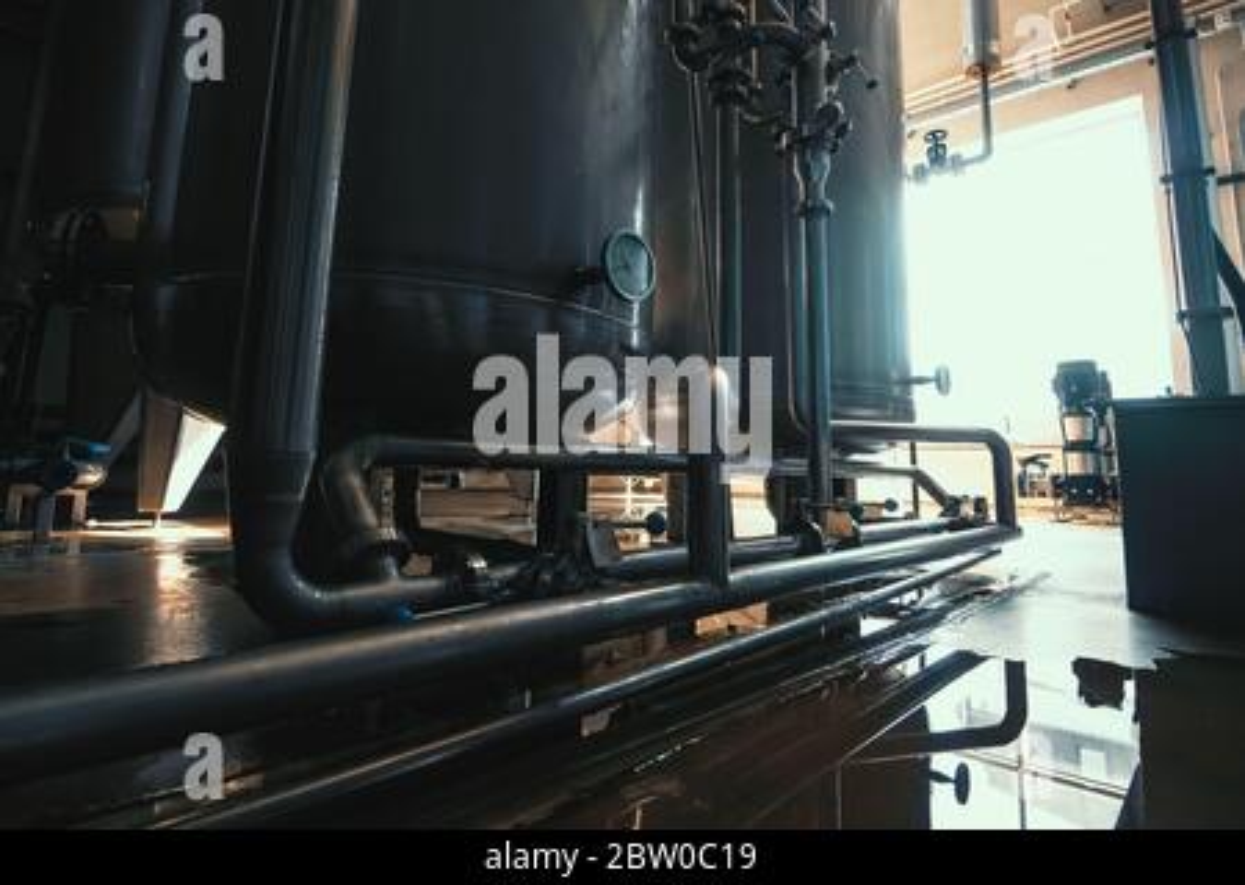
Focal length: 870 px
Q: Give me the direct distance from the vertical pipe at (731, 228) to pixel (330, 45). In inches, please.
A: ~40.7 in.
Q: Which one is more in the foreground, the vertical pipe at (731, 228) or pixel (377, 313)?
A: Pixel (377, 313).
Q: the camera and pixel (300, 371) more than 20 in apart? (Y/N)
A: Y.
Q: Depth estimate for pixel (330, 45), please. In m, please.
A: ~1.400 m.
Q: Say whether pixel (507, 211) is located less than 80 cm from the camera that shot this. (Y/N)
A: N.
